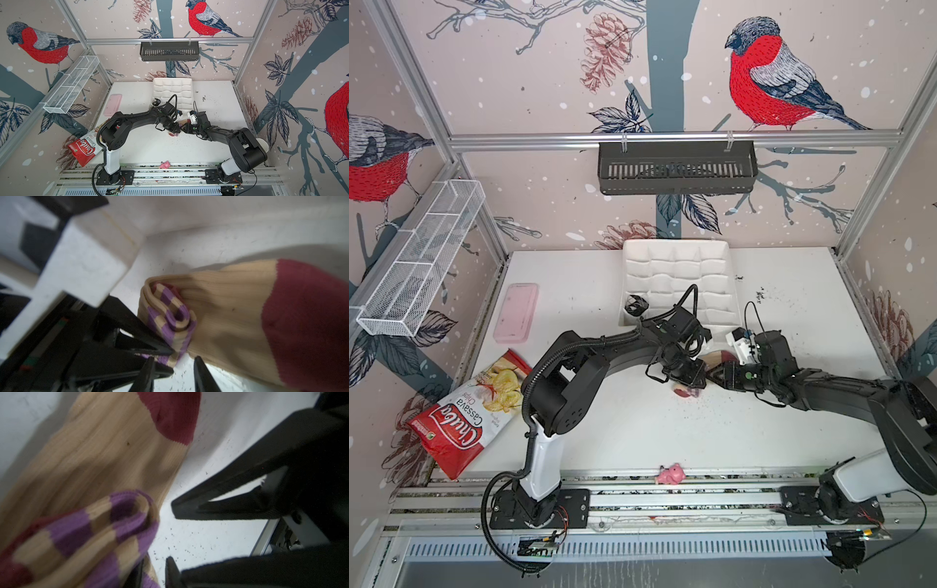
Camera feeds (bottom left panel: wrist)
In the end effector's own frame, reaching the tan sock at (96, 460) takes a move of 3 centimetres to the left, 6 centimetres up and 2 centimetres forward.
